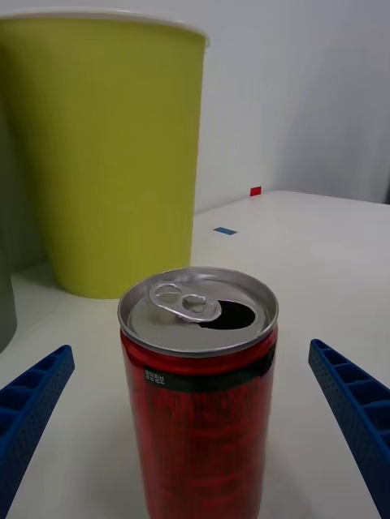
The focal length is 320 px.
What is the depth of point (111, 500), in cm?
14.4
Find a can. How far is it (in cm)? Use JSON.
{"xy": [200, 390], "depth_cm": 8.7}
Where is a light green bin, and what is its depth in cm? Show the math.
Position in the image: (106, 154)
Edge pixels: (83, 296), (105, 18)
Size in the image = √((105 − 83)² + (296 − 18)²) = 279 px
Physical size ≈ 23.2 cm
Depth = focal length × physical size / size in the image = 320 × 23.2 / 279 = 26.6 cm
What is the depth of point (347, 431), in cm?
11.2
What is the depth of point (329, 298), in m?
0.306
